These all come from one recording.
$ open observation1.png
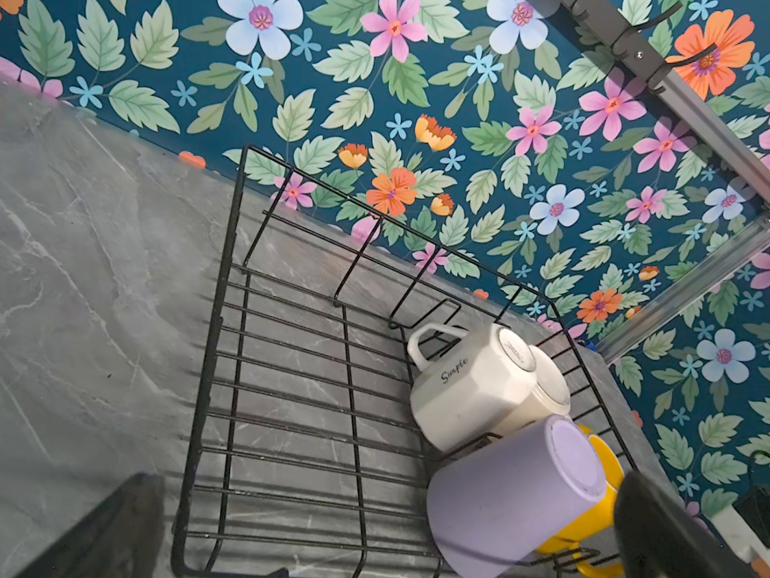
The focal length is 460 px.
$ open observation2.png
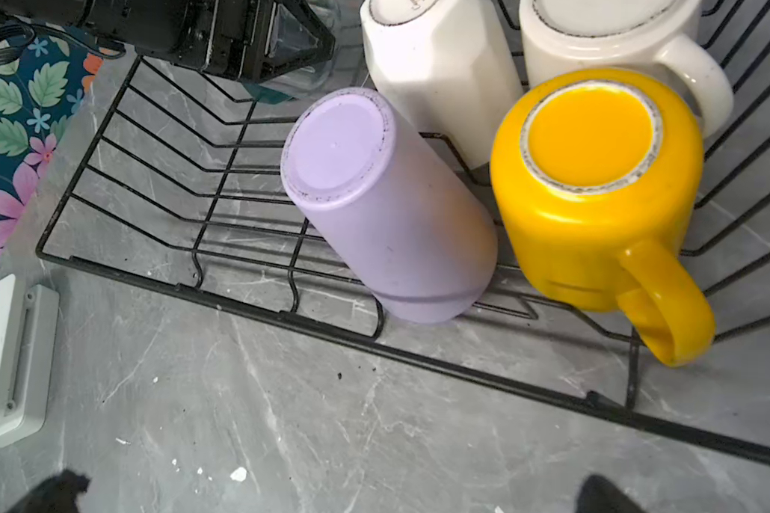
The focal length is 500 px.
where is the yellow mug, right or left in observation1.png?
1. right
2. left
1
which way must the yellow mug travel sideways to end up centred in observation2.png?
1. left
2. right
1
